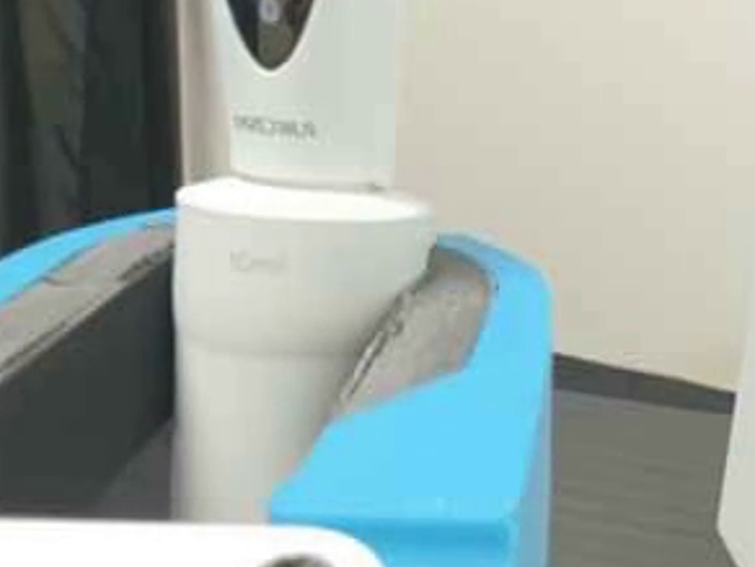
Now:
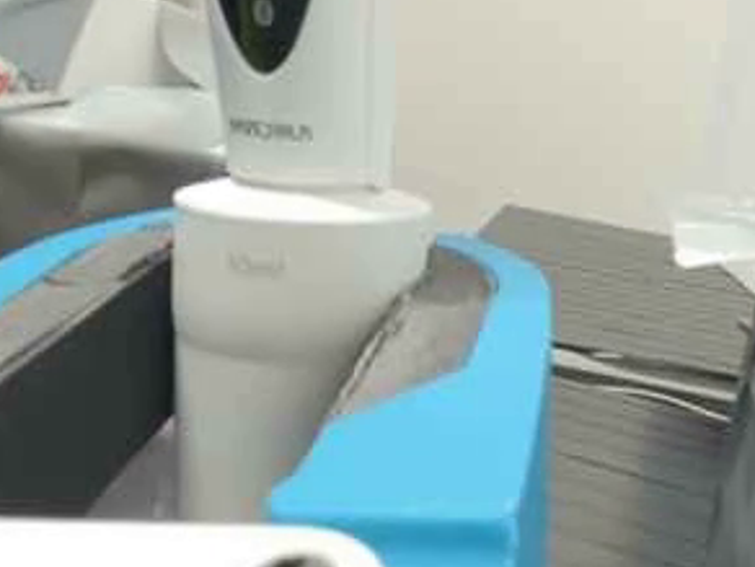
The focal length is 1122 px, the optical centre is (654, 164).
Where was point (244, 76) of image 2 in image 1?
moved
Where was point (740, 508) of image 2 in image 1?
out of view
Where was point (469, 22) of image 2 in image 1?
[502, 88]
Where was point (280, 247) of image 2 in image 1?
moved
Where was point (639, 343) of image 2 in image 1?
out of view
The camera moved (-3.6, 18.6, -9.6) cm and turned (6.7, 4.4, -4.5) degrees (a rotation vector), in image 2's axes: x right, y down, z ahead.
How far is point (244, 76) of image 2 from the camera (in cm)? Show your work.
Match in image 1: it moved, so can't triangulate
Depth by eye ≈ 11.3 cm
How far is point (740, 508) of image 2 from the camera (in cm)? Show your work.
Match in image 1: out of view, so can't triangulate
Depth by eye ≈ 29.4 cm
